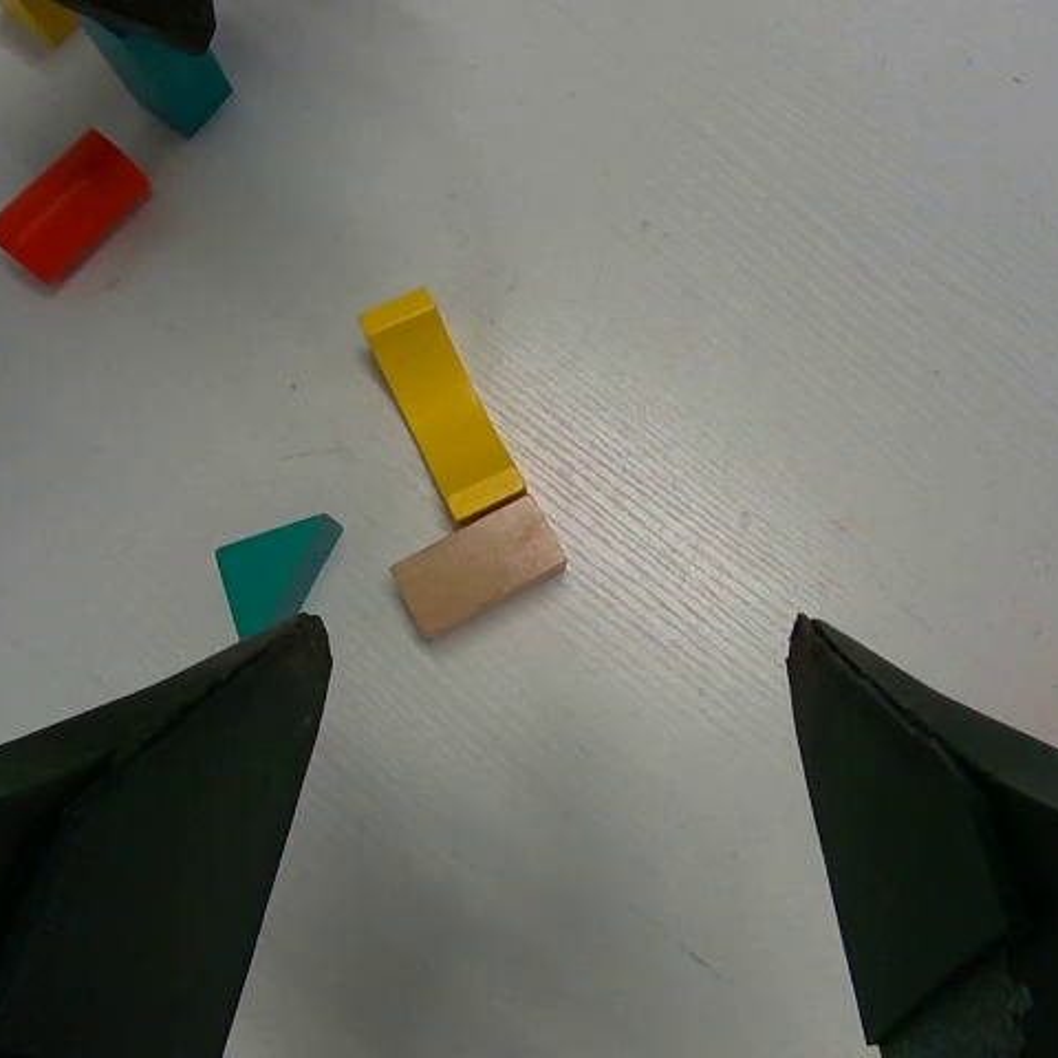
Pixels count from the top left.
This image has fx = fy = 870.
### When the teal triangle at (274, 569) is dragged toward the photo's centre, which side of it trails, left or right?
left

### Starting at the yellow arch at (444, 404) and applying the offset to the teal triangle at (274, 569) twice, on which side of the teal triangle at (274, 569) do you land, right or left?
left

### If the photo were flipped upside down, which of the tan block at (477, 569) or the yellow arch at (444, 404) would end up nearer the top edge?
the tan block

